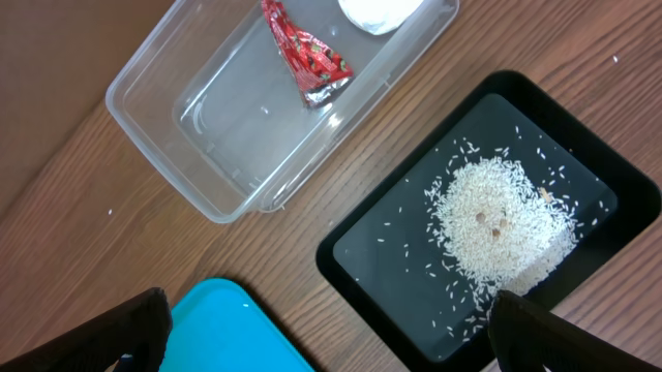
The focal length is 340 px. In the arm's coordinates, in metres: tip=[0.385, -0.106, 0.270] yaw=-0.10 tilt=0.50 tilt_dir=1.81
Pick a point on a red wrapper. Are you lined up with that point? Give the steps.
Red wrapper: at (323, 72)
Going straight down, the gripper lands at: (375, 226)
Gap right in the image: about -0.054 m
Gap up in the image: about 0.165 m
Image right, in the arm's axes = (cos(yaw), sin(yaw)) = (cos(-0.10), sin(-0.10)) = (0.995, -0.100)
Image up, in the arm's axes = (-sin(yaw), cos(yaw)) = (0.100, 0.995)
Move = gap right * image right + gap up * image up = -0.054 * (0.995, -0.100) + 0.165 * (0.100, 0.995) = (-0.037, 0.170) m
Target = tip + move = (0.385, -0.106) + (-0.037, 0.170) = (0.348, 0.064) m
Distance to move = sqrt((-0.037)^2 + 0.170^2) = 0.174 m
Lined up (within 0.02 m)? 0.174 >= 0.02, so no
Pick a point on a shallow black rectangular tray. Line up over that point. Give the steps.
Shallow black rectangular tray: at (624, 181)
Going straight down, the gripper lands at: (375, 226)
Gap right in the image: about 0.235 m
Gap up in the image: about 0.048 m
Image right, in the arm's axes = (cos(yaw), sin(yaw)) = (cos(-0.10), sin(-0.10)) = (0.995, -0.100)
Image up, in the arm's axes = (-sin(yaw), cos(yaw)) = (0.100, 0.995)
Move = gap right * image right + gap up * image up = 0.235 * (0.995, -0.100) + 0.048 * (0.100, 0.995) = (0.239, 0.024) m
Target = tip + move = (0.385, -0.106) + (0.239, 0.024) = (0.624, -0.082) m
Distance to move = sqrt(0.239^2 + 0.024^2) = 0.240 m
Lined up before the move (within 0.02 m)? 0.240 >= 0.02, so no
